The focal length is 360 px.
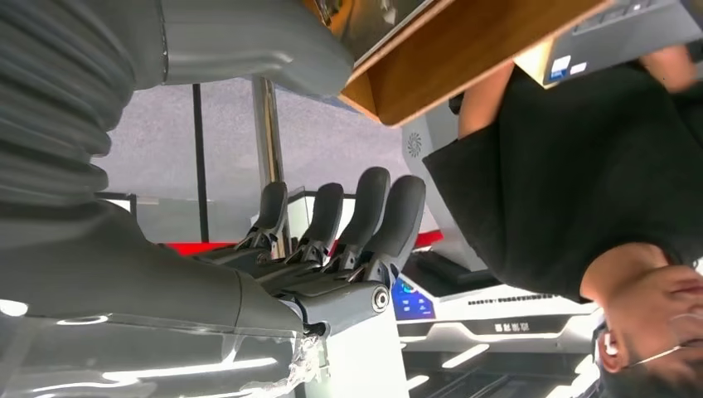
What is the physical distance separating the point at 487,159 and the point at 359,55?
0.574 m

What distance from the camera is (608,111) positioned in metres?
0.549

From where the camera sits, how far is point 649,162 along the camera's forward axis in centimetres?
52.6

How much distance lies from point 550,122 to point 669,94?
163 mm

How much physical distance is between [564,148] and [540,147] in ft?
0.119

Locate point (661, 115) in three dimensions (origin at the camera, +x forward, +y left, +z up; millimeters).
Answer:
(530, -466, 132)

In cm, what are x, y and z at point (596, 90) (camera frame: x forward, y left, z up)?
(55.8, -38.9, 17.9)

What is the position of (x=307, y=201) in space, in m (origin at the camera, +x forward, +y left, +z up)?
(3.438, 0.415, 0.027)

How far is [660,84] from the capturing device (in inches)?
21.11

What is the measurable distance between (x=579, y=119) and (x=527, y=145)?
83 mm

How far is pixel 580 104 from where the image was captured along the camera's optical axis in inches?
22.26

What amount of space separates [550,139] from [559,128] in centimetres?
2.0

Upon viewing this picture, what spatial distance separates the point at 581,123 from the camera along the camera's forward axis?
0.564 meters

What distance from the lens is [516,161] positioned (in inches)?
24.31

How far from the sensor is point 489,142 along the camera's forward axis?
25.43 inches

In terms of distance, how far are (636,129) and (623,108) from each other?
38mm

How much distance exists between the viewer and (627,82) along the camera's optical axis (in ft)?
1.785

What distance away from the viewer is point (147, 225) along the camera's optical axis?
2.899 metres
